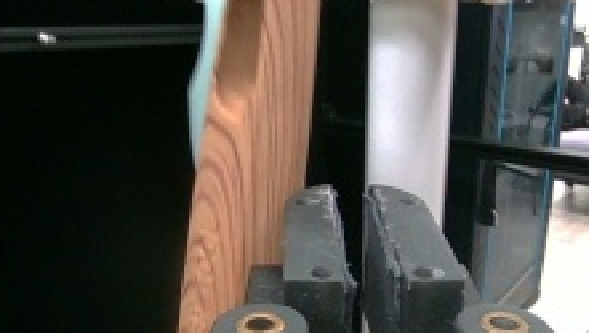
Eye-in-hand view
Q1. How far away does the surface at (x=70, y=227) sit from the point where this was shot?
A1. 1.157 m.

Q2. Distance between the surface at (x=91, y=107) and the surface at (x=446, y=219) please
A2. 0.929 m.

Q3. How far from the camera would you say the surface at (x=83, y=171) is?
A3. 1.157 m.

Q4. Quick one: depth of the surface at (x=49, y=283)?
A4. 1.151 m.

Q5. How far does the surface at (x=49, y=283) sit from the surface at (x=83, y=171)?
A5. 0.234 m.

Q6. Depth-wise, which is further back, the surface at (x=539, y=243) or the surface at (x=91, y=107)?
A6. The surface at (x=539, y=243).

